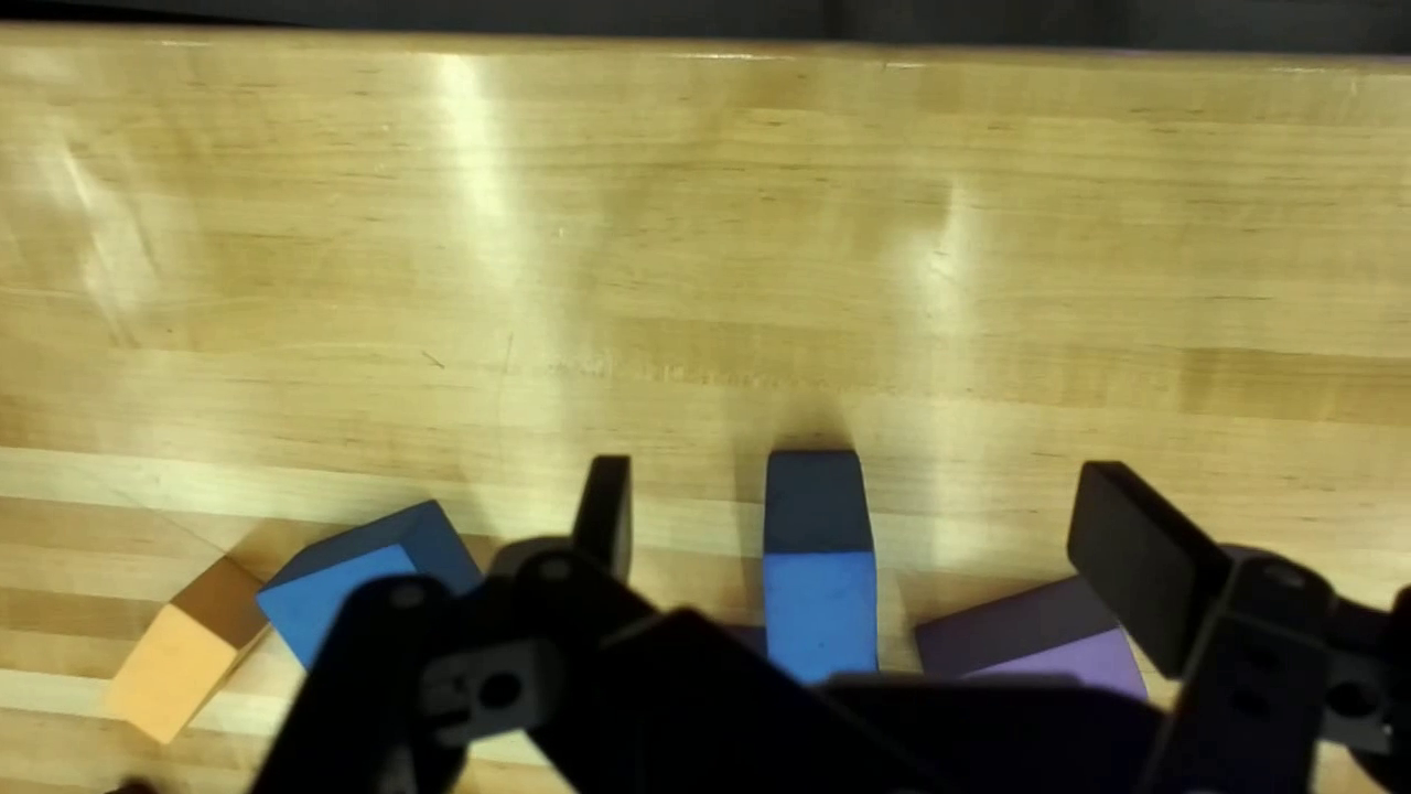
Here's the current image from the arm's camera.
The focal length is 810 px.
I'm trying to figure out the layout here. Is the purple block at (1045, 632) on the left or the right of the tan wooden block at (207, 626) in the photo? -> right
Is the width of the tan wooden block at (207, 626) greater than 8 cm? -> no
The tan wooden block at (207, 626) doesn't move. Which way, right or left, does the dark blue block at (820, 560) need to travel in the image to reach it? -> left
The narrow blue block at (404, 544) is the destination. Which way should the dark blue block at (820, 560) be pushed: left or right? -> left
